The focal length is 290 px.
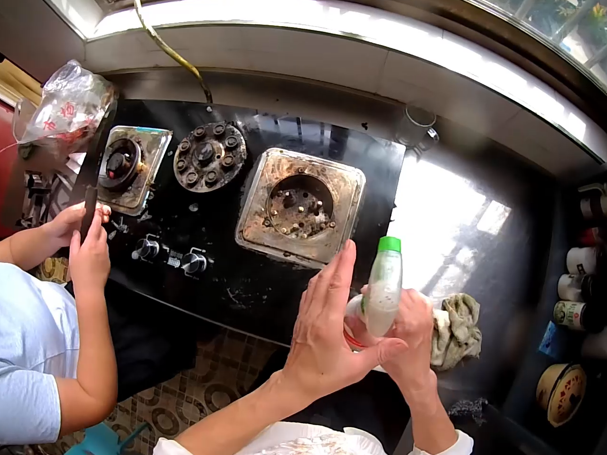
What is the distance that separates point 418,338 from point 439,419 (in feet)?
0.42

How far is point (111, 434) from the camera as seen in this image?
100.4 cm

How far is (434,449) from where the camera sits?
0.28 meters

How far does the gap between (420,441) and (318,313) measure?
25.5cm

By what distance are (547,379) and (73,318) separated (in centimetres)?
100.6

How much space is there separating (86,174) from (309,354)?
0.68 m

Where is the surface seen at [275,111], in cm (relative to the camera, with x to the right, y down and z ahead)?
(-7.1, -29.5, 69.8)

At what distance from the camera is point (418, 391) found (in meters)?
0.28

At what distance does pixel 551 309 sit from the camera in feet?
1.56

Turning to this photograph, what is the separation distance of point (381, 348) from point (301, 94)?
64.5 centimetres

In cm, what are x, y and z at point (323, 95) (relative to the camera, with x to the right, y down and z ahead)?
(4.8, -33.9, 69.1)

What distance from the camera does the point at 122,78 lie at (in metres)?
0.75

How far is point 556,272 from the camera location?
19.43 inches

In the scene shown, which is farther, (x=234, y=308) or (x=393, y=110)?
(x=393, y=110)

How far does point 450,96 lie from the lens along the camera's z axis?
0.52 metres

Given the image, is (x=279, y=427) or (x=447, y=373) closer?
(x=279, y=427)

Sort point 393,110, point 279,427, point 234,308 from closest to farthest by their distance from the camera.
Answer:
1. point 279,427
2. point 234,308
3. point 393,110

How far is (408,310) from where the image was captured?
302mm

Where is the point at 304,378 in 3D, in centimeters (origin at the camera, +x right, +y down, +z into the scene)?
(0.1, 14.0, 24.9)

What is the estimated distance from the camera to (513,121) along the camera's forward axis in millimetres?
487

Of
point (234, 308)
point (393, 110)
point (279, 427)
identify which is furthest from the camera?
point (393, 110)

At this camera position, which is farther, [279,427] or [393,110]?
[393,110]

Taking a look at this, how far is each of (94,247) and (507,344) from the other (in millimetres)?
944
